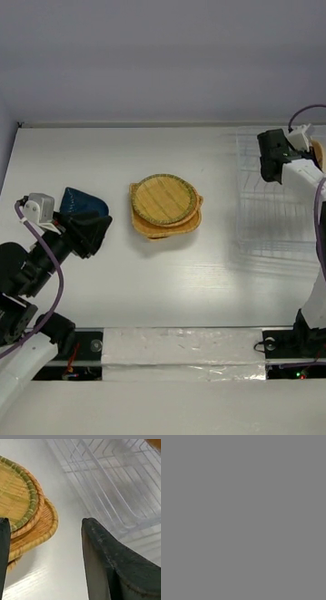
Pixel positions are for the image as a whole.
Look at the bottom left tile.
How distant is the surface at 158,544 from the surface at 54,597? A rough figure will do.
=> 27 centimetres
How distant is the surface at 35,535 from the surface at 59,490? A rough figure will do.
=> 19 centimetres
How distant is the surface at 58,576 from the surface at 125,451? A rough figure will do.
=> 44 centimetres
Guess how far the surface at 123,470 is from the lens. A rough figure will do.
=> 77 centimetres
What's the depth of the surface at 58,576 in this frame? A rough figure will do.
=> 51 centimetres
